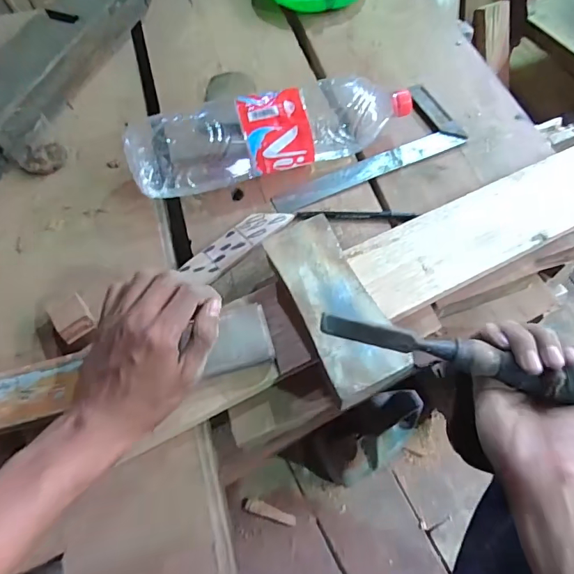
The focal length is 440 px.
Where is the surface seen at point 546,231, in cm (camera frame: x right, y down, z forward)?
(26.8, -5.8, 42.9)

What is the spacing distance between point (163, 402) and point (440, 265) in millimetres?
275

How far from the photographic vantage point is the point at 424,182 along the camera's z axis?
496mm

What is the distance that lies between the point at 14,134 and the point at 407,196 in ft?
1.489

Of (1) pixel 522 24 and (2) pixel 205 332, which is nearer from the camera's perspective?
(2) pixel 205 332

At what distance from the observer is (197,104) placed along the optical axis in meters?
0.581

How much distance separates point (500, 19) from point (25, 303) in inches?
45.90

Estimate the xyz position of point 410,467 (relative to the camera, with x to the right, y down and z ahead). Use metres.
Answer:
(0.278, 0.391, 1.002)

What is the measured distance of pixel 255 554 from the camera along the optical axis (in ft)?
3.200

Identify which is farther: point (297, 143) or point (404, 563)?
point (404, 563)

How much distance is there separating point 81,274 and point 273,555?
2.514ft

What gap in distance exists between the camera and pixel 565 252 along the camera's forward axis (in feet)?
1.463

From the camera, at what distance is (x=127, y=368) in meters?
0.339

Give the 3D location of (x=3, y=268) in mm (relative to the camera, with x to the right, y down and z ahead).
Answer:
(-288, -23, 489)

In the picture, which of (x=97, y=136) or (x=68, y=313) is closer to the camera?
(x=68, y=313)

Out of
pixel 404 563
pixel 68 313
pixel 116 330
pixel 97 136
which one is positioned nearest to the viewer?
pixel 116 330

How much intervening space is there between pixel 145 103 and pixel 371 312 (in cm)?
43.9

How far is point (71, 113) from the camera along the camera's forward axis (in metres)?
0.586

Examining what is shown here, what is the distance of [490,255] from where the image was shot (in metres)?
0.428

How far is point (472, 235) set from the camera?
43.5 cm

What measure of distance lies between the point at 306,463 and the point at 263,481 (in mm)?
98

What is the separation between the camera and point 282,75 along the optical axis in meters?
0.581

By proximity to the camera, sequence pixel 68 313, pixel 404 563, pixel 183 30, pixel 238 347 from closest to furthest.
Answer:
pixel 238 347 < pixel 68 313 < pixel 183 30 < pixel 404 563
